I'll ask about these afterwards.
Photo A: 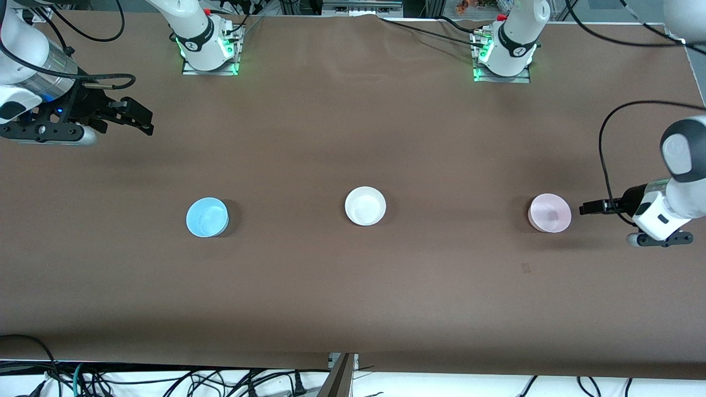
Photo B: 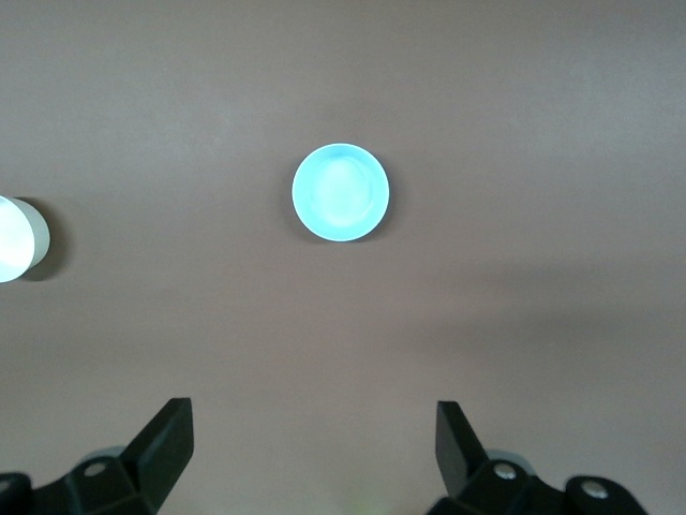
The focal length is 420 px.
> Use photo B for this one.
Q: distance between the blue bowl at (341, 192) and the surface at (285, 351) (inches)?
around 9.5 in
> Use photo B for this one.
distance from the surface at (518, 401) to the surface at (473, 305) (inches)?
around 6.5 in
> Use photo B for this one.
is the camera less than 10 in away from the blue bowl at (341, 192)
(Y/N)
N
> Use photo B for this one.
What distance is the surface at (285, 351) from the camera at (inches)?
around 23.7 in
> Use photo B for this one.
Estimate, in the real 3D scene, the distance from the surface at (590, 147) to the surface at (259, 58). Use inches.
around 17.5 in
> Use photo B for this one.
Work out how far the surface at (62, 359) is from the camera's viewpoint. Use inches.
around 24.1 in
